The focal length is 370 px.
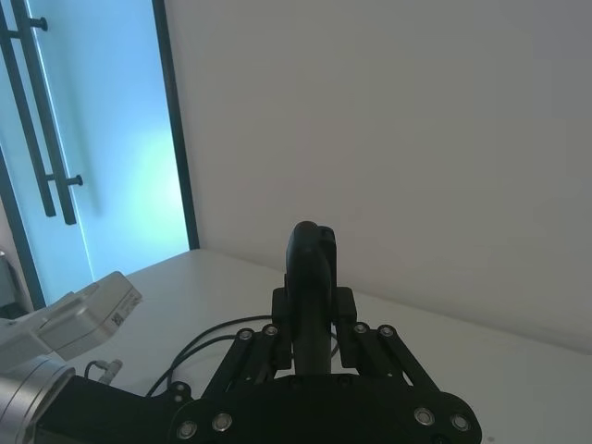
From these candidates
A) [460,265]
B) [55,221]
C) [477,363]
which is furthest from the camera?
[55,221]

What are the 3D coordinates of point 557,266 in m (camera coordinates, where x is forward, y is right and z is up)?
(0.389, 0.283, -0.048)

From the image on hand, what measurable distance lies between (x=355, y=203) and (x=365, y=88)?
15.6cm

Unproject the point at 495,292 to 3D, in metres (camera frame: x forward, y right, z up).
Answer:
(0.435, 0.242, -0.085)

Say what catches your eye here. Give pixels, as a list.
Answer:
- glass door [93, 139]

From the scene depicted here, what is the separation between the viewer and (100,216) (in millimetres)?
1038

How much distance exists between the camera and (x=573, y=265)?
38.0 centimetres

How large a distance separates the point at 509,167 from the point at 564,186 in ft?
0.177

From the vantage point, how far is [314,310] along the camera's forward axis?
153mm

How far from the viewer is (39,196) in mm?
1136

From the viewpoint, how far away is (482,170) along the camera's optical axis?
1.346 feet

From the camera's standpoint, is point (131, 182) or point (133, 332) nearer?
point (133, 332)

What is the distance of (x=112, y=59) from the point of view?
2.679 feet

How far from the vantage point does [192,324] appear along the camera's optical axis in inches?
18.56

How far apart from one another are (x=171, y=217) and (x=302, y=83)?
46.4cm

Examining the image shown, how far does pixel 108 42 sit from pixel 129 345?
70.0 cm

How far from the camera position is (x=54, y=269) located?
121.7 cm

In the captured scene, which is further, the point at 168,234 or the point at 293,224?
the point at 168,234
